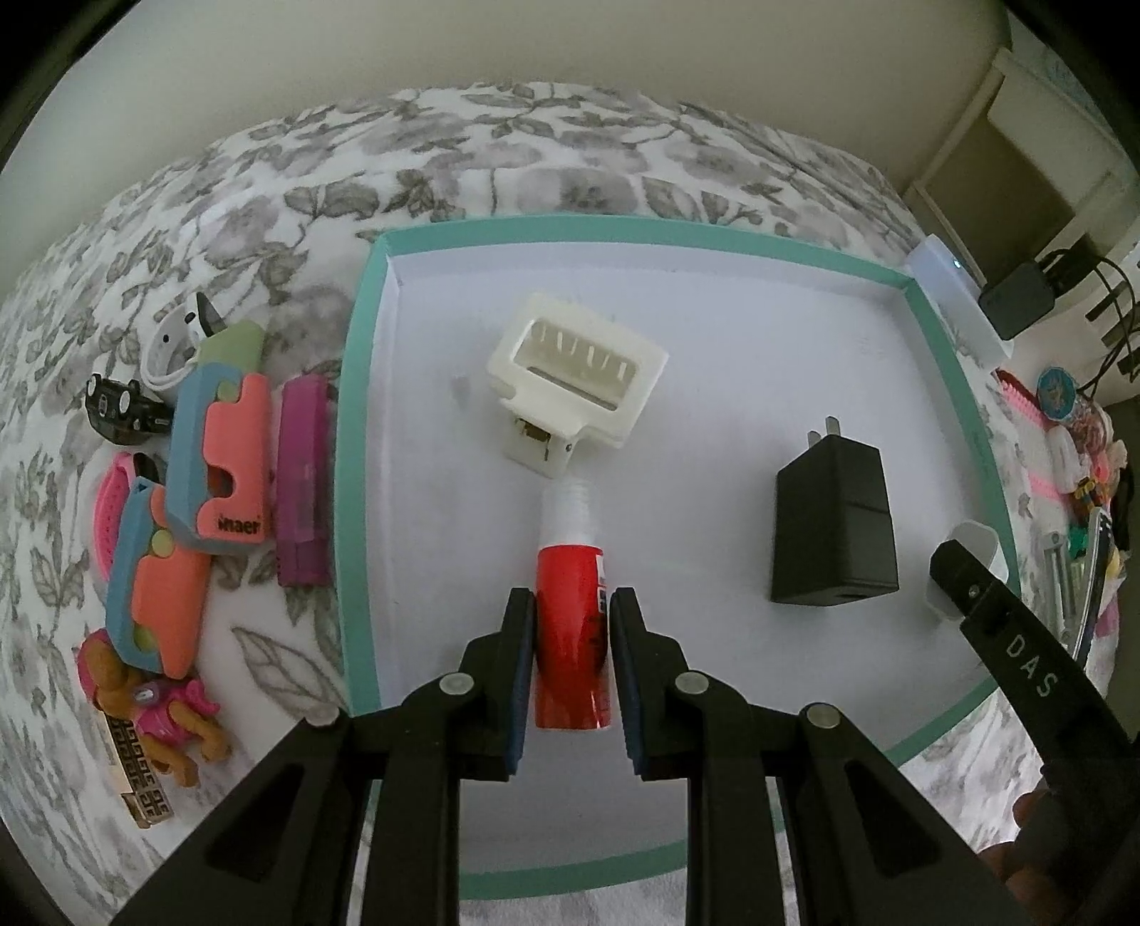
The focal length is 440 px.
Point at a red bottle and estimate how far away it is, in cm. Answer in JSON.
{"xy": [571, 692], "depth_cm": 9.8}
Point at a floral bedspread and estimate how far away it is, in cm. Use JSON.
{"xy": [271, 220], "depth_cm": 17.6}
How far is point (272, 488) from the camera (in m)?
0.14
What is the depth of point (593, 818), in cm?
11.6
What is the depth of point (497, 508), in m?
0.14
